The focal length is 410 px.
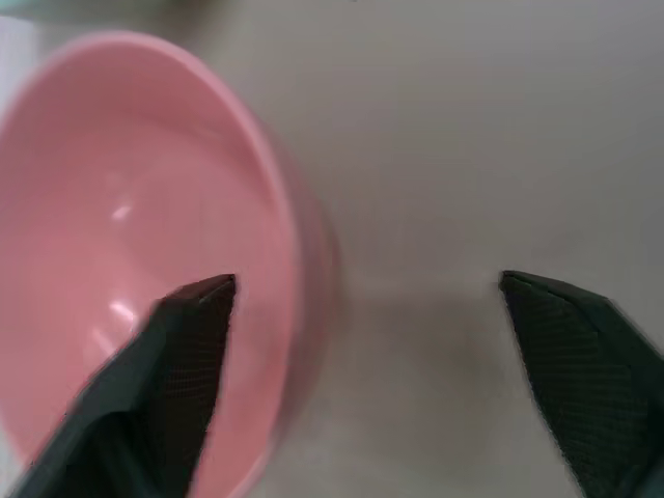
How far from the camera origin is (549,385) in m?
0.081

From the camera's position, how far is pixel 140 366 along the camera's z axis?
6.2 cm

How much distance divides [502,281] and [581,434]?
0.038 metres

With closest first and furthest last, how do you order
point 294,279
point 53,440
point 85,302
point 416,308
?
point 53,440, point 294,279, point 416,308, point 85,302

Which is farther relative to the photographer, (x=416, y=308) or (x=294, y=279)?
(x=416, y=308)

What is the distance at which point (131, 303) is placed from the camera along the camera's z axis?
16.7 cm

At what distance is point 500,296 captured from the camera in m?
0.109

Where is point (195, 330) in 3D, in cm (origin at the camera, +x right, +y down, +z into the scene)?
(-2.5, 1.5, 7.6)

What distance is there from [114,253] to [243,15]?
0.104 metres

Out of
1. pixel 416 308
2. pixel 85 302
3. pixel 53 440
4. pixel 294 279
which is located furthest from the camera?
pixel 85 302

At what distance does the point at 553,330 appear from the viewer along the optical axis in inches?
3.13

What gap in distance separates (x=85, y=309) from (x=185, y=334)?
124 mm

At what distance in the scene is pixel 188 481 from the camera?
72mm

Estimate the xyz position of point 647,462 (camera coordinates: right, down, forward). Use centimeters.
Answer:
(4.7, 3.1, 6.0)

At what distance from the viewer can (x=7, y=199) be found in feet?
0.477

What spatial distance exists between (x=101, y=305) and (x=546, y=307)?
0.167 meters

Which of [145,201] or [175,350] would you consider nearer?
[175,350]

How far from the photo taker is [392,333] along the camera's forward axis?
12.7cm

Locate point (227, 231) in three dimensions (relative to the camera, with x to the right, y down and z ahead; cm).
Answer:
(-3.7, -0.7, 14.6)

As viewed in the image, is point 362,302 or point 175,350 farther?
point 362,302

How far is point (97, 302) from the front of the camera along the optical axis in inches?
6.70
